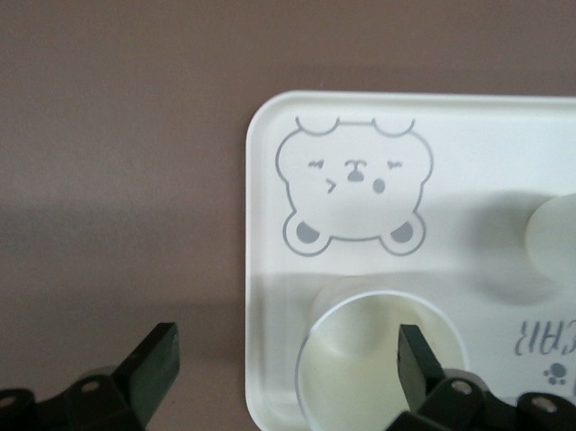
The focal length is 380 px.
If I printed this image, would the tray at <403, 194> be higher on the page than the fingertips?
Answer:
Yes.
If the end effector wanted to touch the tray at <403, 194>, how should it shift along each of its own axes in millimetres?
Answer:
71 mm to the right, 61 mm up and 88 mm forward from the fingertips.
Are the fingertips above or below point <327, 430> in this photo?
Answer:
The fingertips appear above point <327, 430> in the photo.
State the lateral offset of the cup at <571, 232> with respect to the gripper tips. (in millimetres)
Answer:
155 mm to the right, approximately.
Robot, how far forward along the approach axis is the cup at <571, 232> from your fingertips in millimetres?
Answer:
The cup at <571, 232>: 46 mm.
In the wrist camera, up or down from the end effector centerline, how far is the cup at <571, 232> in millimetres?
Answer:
A correction of 42 mm up.
